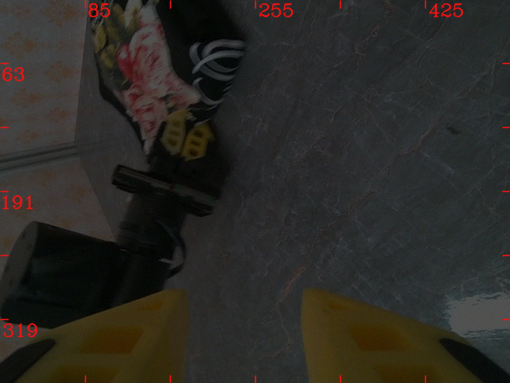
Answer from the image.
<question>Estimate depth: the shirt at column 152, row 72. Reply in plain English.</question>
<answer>It's 33.1 centimetres away.</answer>
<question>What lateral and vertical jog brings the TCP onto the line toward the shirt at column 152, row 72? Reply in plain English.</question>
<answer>Move 9.3 centimetres to the left and 2.4 centimetres up.</answer>
